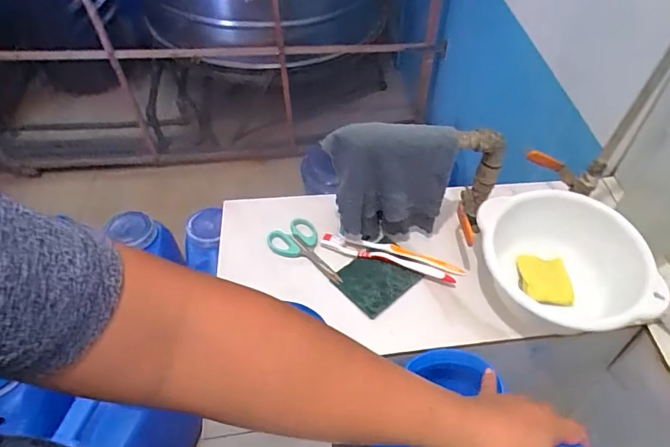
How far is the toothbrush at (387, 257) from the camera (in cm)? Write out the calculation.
Opposite edges: (320, 240), (455, 278)
Real span across the line of sight ≈ 18.6 cm
Apparent span = √((455 − 320)² + (278 − 240)²) = 140 px
Focal length ≈ 450 px
Distance = focal length × real span / apparent span = 450 × 18.6 / 140 = 59.8 cm
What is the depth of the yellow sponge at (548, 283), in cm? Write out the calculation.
Opposite edges: (518, 280), (571, 280)
Real span across the line of sight ≈ 6.9 cm
Apparent span = 571 − 518 = 53 px
Distance = focal length × real span / apparent span = 450 × 6.9 / 53 = 58.6 cm
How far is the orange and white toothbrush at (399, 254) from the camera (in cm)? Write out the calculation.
Opposite edges: (344, 238), (465, 272)
Real span across the line of sight ≈ 16.9 cm
Apparent span = √((465 − 344)² + (272 − 238)²) = 126 px
Distance = focal length × real span / apparent span = 450 × 16.9 / 126 = 60.4 cm
